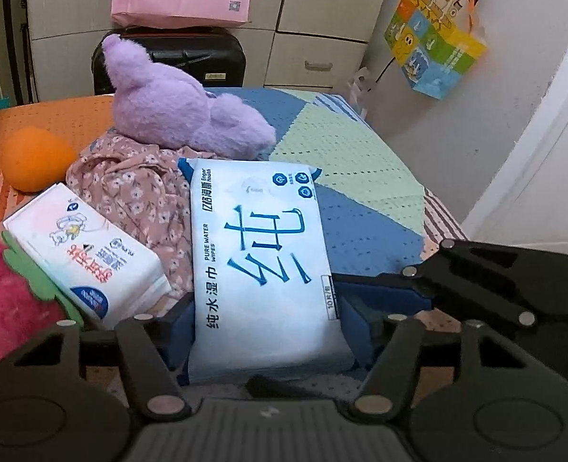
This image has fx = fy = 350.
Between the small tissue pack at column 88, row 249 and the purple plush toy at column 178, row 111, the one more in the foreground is the small tissue pack.
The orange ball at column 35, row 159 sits 6.3 inches from the camera.
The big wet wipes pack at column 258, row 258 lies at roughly 6.2 inches from the camera.
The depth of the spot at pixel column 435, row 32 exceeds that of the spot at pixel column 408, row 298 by 20.1 inches.
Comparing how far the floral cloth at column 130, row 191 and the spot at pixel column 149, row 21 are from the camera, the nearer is the floral cloth at column 130, row 191.
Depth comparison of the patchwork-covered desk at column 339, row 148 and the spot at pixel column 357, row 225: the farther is the patchwork-covered desk at column 339, row 148.
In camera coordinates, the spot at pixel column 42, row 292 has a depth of 4.4 inches.
